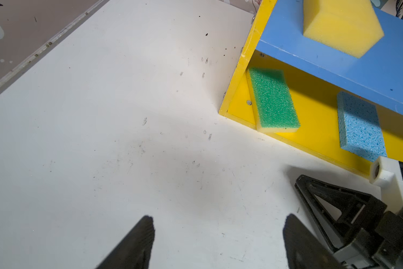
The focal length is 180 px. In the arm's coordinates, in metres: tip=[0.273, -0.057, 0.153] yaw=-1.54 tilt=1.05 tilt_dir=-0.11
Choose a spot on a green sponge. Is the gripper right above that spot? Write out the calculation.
Green sponge: at (272, 98)
Going straight down, the gripper lands at: (188, 232)
Error right in the picture ≈ 0.122 m
Error up in the picture ≈ 0.180 m
Picture right, in the arm's axes = (cos(yaw), sin(yaw)) = (cos(-1.54), sin(-1.54)) = (0.031, -1.000)
Picture up, in the arm's axes = (-sin(yaw), cos(yaw)) = (1.000, 0.031)
Move = error right · picture right + error up · picture up = 0.122 · (0.031, -1.000) + 0.180 · (1.000, 0.031) = (0.184, -0.116) m
Target = tip + move = (0.273, -0.057) + (0.184, -0.116) = (0.457, -0.173) m
Length of the move = √(0.184² + (-0.116)²) = 0.218 m
Lined up (within 0.02 m)? 0.218 ≥ 0.02, so no
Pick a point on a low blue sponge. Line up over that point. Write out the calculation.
Low blue sponge: at (359, 123)
Going straight down, the gripper lands at: (188, 232)
Error right in the picture ≈ 0.292 m
Error up in the picture ≈ 0.159 m
Picture right, in the arm's axes = (cos(yaw), sin(yaw)) = (cos(-1.54), sin(-1.54)) = (0.031, -1.000)
Picture up, in the arm's axes = (-sin(yaw), cos(yaw)) = (1.000, 0.031)
Move = error right · picture right + error up · picture up = 0.292 · (0.031, -1.000) + 0.159 · (1.000, 0.031) = (0.168, -0.287) m
Target = tip + move = (0.273, -0.057) + (0.168, -0.287) = (0.441, -0.344) m
Length of the move = √(0.168² + (-0.287)²) = 0.333 m
Lined up to begin with (within 0.02 m)? 0.333 ≥ 0.02, so no
